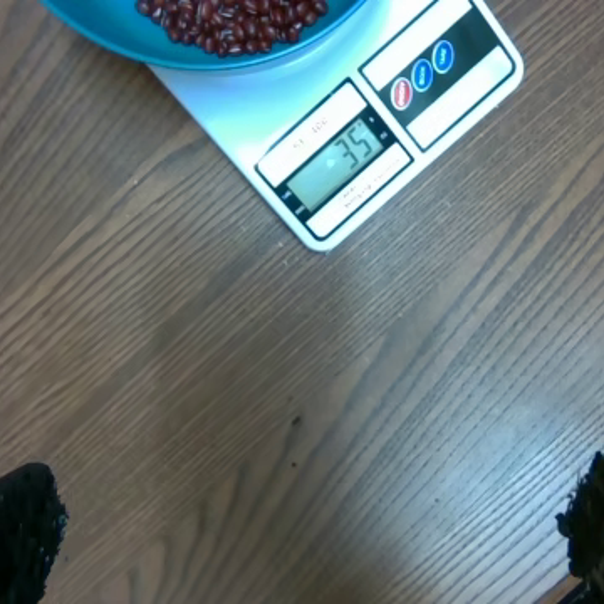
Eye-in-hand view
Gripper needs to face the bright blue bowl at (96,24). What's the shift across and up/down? Left: 9.1 cm / up: 7.7 cm.
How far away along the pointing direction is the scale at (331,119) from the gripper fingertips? 22.5 cm.
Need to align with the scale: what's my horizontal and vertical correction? Right: 0.2 cm / up: 3.3 cm.
